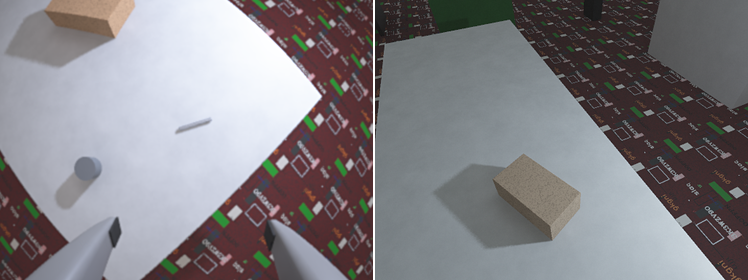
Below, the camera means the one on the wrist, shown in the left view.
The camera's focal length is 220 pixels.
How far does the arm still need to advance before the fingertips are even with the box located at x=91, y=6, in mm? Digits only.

281

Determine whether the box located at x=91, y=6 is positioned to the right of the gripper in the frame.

No.

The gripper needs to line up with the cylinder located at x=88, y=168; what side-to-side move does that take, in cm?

17.9 to the left

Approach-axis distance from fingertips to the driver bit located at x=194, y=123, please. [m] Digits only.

0.270

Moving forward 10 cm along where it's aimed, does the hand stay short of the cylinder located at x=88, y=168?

Yes.

